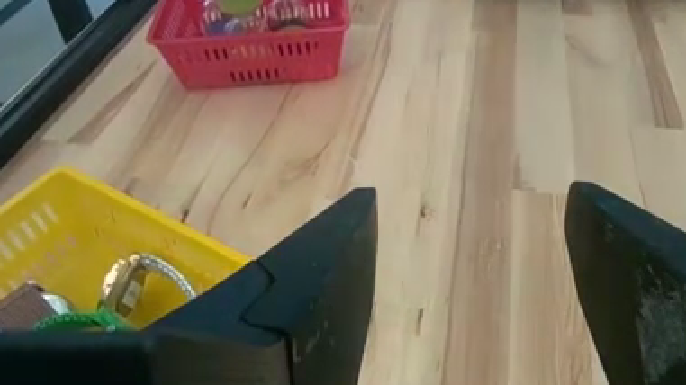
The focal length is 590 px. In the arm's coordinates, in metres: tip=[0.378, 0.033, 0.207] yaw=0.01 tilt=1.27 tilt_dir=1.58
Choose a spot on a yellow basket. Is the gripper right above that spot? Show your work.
Yellow basket: at (51, 241)
Going straight down, the gripper lands: below the image
Gap right in the image: about -0.229 m
Gap up in the image: about 0.142 m
Image right, in the arm's axes = (cos(yaw), sin(yaw)) = (cos(0.01), sin(0.01)) = (1.000, 0.010)
Image up, in the arm's axes = (-sin(yaw), cos(yaw)) = (-0.010, 1.000)
Move = gap right * image right + gap up * image up = -0.229 * (1.000, 0.010) + 0.142 * (-0.010, 1.000) = (-0.230, 0.140) m
Target = tip + move = (0.378, 0.033) + (-0.230, 0.140) = (0.148, 0.173) m
Distance to move = sqrt((-0.230)^2 + 0.140^2) = 0.269 m
Lined up (within 0.02 m)? 0.269 >= 0.02, so no
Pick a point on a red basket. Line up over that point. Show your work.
Red basket: at (283, 56)
Going straight down, the gripper lands: below the image
Gap right in the image: about -0.125 m
Gap up in the image: about 0.314 m
Image right, in the arm's axes = (cos(yaw), sin(yaw)) = (cos(0.01), sin(0.01)) = (1.000, 0.010)
Image up, in the arm's axes = (-sin(yaw), cos(yaw)) = (-0.010, 1.000)
Move = gap right * image right + gap up * image up = -0.125 * (1.000, 0.010) + 0.314 * (-0.010, 1.000) = (-0.128, 0.313) m
Target = tip + move = (0.378, 0.033) + (-0.128, 0.313) = (0.250, 0.346) m
Distance to move = sqrt((-0.128)^2 + 0.313^2) = 0.338 m
Already lined up (within 0.02 m)? 0.338 >= 0.02, so no
